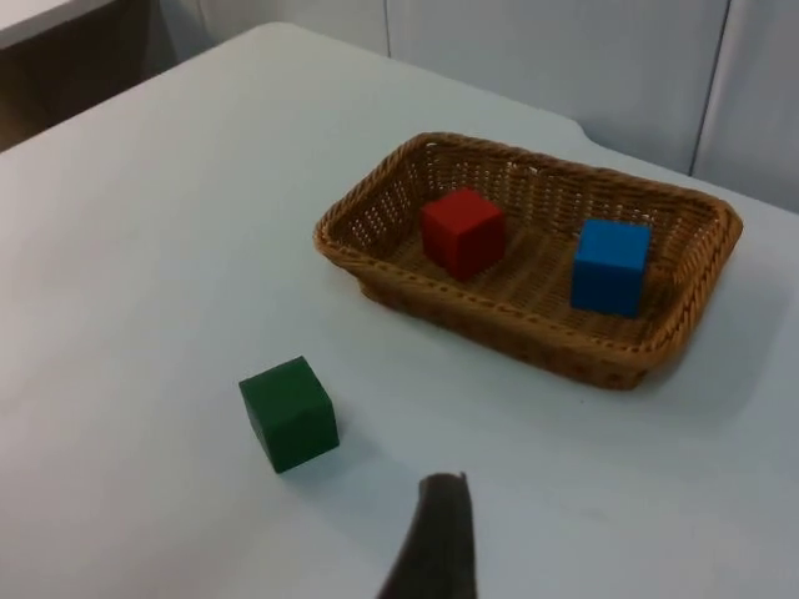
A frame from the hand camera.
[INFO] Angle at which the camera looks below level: 43 degrees
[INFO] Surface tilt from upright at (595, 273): 1 degree
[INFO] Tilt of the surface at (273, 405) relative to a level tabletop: 0 degrees
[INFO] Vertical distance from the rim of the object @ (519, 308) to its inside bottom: 5.5 centimetres
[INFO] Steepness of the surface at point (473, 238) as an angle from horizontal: 88 degrees
